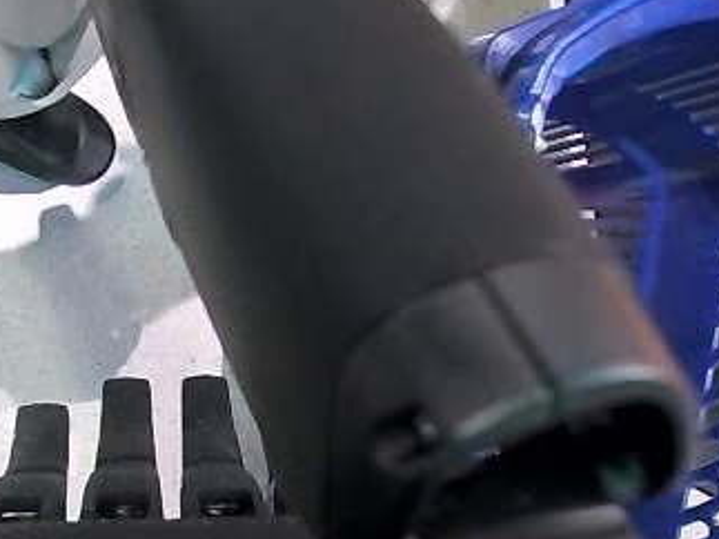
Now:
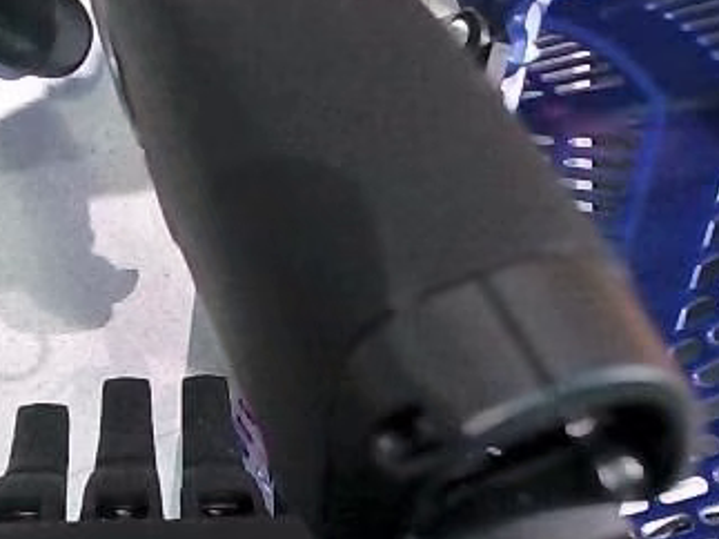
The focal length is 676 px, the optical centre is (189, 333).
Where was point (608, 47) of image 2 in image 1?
[603, 128]
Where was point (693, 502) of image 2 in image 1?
out of view
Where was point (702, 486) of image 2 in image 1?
out of view
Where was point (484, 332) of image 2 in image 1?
on the gripper
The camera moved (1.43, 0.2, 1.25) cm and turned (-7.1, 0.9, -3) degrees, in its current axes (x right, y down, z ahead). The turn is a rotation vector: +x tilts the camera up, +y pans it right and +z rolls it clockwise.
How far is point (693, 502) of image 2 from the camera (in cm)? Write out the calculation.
In image 1: out of view, so can't triangulate
Depth by eye ≈ 42.7 cm
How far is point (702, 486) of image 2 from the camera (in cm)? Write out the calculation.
In image 1: out of view, so can't triangulate
Depth by eye ≈ 42.3 cm
